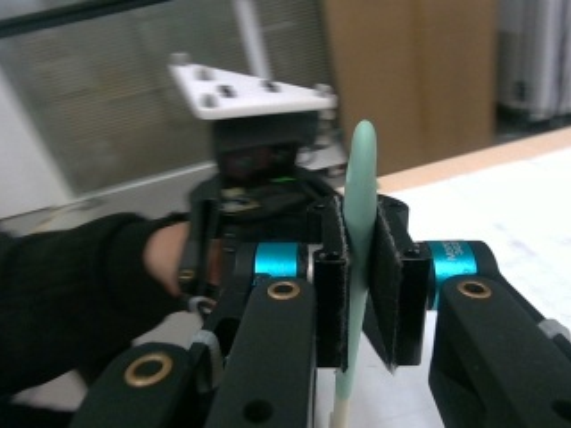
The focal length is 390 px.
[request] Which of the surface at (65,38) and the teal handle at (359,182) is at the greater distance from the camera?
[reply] Seen from the camera, of the surface at (65,38) and the teal handle at (359,182) the further one is the surface at (65,38).
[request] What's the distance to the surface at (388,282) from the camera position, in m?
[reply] The surface at (388,282) has a depth from the camera of 0.085 metres.
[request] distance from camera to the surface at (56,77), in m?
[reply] The depth of the surface at (56,77) is 2.259 metres.
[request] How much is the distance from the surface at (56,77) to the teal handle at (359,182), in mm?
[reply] The real-world distance between the surface at (56,77) and the teal handle at (359,182) is approximately 2635 millimetres.
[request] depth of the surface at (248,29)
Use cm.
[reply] The z-distance from the camera to the surface at (248,29) is 222.9 centimetres.
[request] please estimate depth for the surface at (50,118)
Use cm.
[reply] The surface at (50,118) sits 235.4 centimetres from the camera.
